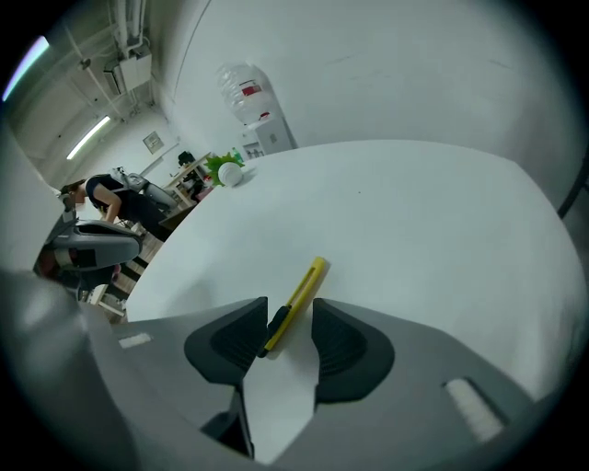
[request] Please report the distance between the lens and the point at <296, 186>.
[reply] 23.7 cm.
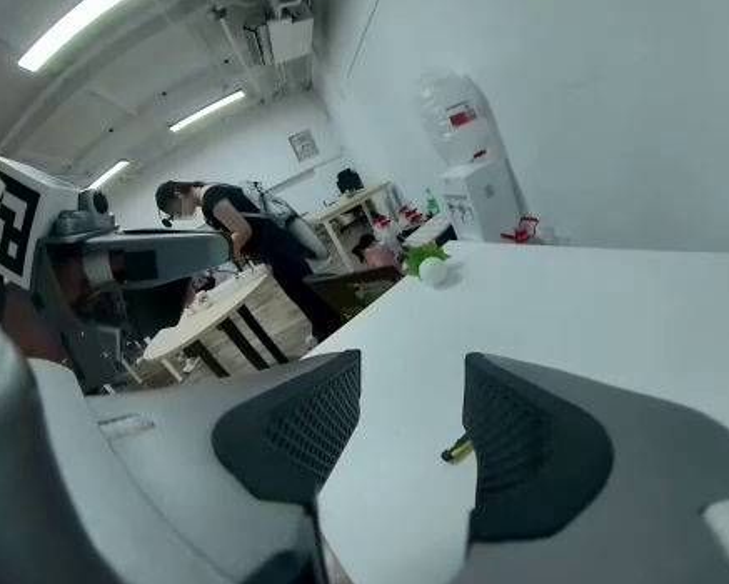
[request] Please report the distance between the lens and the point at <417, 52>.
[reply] 104.4 cm.
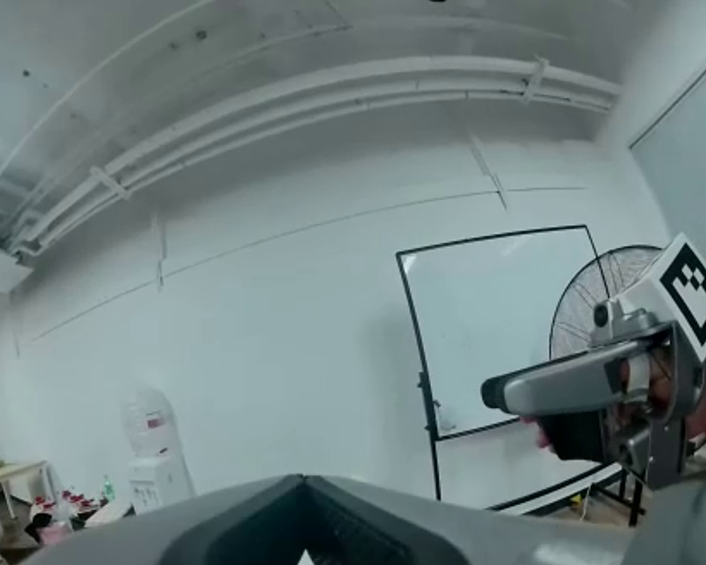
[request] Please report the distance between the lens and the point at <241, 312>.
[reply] 149.8 cm.
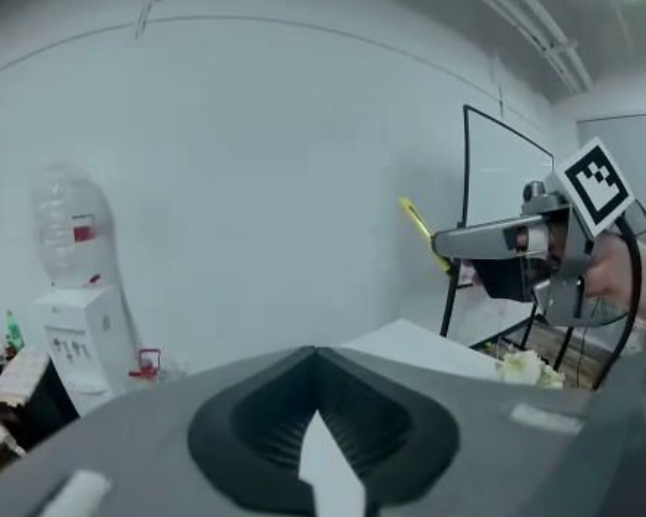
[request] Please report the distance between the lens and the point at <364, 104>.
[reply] 95.1 cm.
